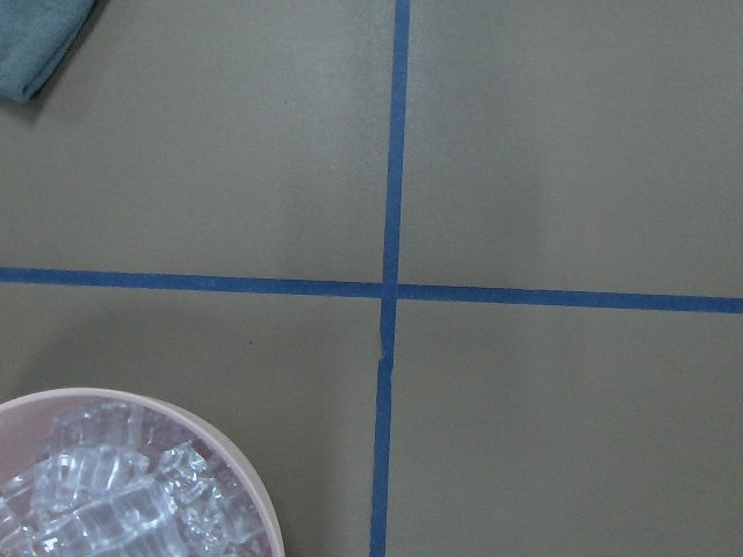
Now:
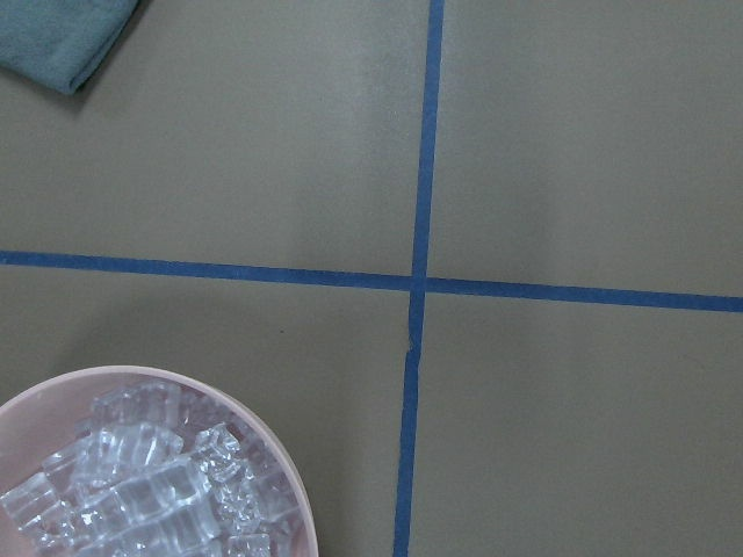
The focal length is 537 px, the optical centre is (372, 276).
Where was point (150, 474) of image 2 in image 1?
[112, 497]
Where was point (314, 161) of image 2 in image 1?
[279, 167]
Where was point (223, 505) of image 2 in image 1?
[190, 526]
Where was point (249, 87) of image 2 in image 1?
[211, 91]
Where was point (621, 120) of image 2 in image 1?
[592, 119]
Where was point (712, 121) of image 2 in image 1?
[683, 118]
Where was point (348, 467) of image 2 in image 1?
[322, 479]
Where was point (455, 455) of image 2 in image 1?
[430, 464]
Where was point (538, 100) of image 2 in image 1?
[507, 100]
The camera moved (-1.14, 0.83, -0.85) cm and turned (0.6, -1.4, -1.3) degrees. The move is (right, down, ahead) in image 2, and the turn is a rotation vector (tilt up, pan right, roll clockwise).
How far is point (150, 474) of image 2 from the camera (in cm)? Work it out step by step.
In image 1: (112, 497)
Lens distortion: small
Corrected for the turn = (112, 497) rotated by (-0.6, 1.4, 1.3) degrees = (122, 495)
Parallax in x = 122 − 150 = -28 px
Pixels from centre = 122 − 372 = -250 px
Depth = (focal length × move right − pixels from centre × move ahead) ÷ parallax = (537 × (-1.14) − (-250) × (-0.85)) ÷ (-28) = (-612.18 − 212.5) ÷ (-28) = -824.68 ÷ (-28) = 29.5 cm
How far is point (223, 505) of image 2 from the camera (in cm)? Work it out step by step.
In image 1: (190, 526)
Lens distortion: small
Corrected for the turn = (190, 526) rotated by (-0.6, 1.4, 1.3) degrees = (198, 527)
Parallax in x = 198 − 223 = -25 px
Pixels from centre = 198 − 372 = -174 px
Depth = (focal length × move right − pixels from centre × move ahead) ÷ parallax = (537 × (-1.14) − (-174) × (-0.85)) ÷ (-25) = (-612.18 − 147.9) ÷ (-25) = -760.08 ÷ (-25) = 30.4 cm
